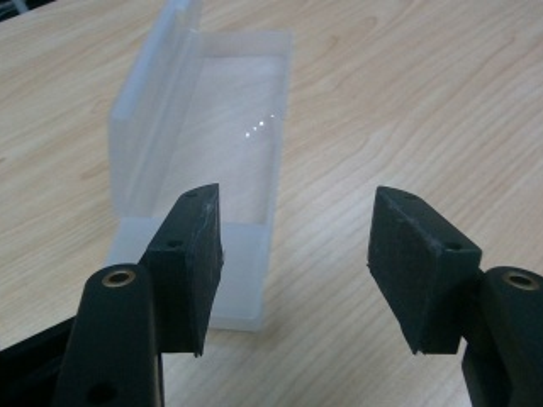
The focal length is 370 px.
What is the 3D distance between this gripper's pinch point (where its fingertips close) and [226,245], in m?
0.06

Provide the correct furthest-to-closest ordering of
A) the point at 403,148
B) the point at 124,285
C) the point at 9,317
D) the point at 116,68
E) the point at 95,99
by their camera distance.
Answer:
1. the point at 116,68
2. the point at 95,99
3. the point at 403,148
4. the point at 9,317
5. the point at 124,285

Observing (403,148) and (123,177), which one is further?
(403,148)

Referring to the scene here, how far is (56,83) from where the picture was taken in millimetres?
283

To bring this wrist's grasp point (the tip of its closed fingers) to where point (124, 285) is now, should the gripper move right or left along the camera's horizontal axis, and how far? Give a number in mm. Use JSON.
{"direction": "left", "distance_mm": 36}

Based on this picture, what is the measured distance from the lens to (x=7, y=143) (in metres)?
0.25

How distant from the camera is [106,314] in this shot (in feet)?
0.21

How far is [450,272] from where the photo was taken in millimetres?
66

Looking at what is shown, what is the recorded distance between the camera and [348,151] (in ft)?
0.73

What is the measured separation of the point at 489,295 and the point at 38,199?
236 mm

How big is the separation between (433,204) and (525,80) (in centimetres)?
12.8

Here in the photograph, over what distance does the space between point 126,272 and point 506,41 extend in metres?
0.32

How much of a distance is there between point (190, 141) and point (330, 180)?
0.303 feet

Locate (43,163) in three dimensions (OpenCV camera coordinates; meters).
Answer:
(-0.148, -0.026, 0.234)

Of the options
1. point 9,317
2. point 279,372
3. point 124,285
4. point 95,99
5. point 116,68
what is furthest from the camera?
point 116,68

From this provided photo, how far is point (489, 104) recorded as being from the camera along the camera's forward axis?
237 millimetres

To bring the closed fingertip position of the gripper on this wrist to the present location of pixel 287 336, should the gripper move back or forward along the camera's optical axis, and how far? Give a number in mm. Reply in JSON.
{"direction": "forward", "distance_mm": 49}

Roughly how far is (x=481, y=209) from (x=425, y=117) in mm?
71

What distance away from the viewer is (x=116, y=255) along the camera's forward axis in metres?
0.16

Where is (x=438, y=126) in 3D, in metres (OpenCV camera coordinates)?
(0.103, -0.048, 0.228)

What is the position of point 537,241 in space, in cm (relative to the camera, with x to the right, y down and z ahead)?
(12.9, 1.9, 18.0)

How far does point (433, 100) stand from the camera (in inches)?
9.53

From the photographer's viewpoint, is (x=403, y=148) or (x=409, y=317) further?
(x=403, y=148)

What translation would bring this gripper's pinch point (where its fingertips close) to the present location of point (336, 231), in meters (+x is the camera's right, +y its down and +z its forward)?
(0.027, 0.007, 0.077)

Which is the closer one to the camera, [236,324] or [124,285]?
[124,285]

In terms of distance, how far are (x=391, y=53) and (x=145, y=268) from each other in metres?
0.26

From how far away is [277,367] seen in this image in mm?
156
